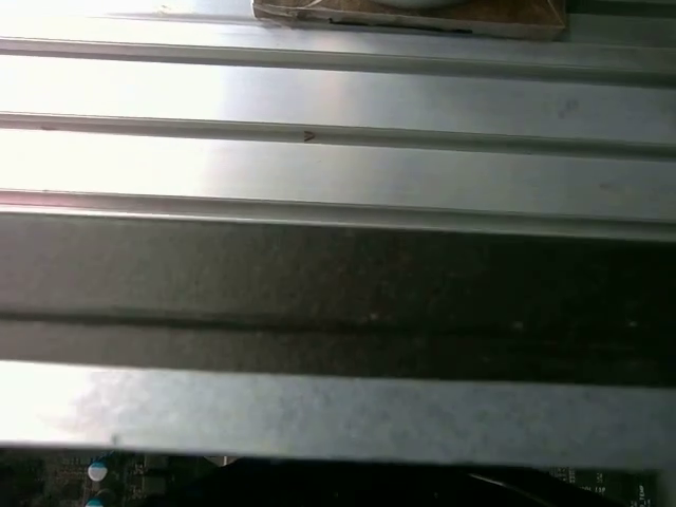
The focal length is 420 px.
Looking through the camera, the point at (66, 129) is about 20.9 cm away.
The camera is separated from the point at (397, 212) by 20.9 cm.
From the point at (397, 212) to the point at (218, 166) it is 9.2 cm.
In camera coordinates, the point at (68, 50) has a depth of 21.7 cm.
The Euclidean distance from the point at (68, 50) to the point at (568, 19) measures 26.5 cm.
In camera coordinates, the point at (568, 19) has a depth of 22.0 cm.
